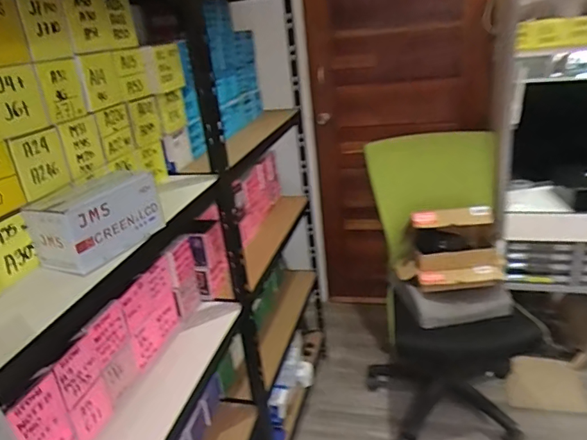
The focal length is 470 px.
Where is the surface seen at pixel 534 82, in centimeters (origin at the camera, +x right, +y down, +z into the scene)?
(77.5, -44.2, 147.4)

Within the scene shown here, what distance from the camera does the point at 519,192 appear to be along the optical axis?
1.627 metres

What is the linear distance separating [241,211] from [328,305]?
1.133 m

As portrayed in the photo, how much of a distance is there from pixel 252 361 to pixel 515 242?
1057 millimetres

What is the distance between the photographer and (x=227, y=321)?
3.662ft

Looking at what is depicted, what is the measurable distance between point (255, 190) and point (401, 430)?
104.3 centimetres

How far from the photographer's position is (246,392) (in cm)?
137.4

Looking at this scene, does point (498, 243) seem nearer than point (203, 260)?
No

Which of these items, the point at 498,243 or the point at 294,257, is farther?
the point at 294,257

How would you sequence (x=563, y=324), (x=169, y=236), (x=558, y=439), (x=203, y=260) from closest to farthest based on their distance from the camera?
1. (x=169, y=236)
2. (x=203, y=260)
3. (x=558, y=439)
4. (x=563, y=324)

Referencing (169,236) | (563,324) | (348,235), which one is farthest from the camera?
(348,235)

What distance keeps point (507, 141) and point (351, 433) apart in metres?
1.205

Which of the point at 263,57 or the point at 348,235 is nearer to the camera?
the point at 263,57

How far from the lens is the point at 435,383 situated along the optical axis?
1.705 m

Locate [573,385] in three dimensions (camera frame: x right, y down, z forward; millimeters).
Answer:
(1094, 647, 1786)

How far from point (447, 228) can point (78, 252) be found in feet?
3.988

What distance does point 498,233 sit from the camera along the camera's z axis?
1604 mm

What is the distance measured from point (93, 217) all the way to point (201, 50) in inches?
17.68

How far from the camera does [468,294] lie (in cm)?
156.4

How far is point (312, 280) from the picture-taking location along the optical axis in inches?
72.10

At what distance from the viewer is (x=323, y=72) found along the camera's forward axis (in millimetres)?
1990

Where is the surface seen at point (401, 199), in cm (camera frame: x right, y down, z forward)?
(42.3, -7.9, 181.3)

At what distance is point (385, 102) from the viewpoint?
79.72 inches
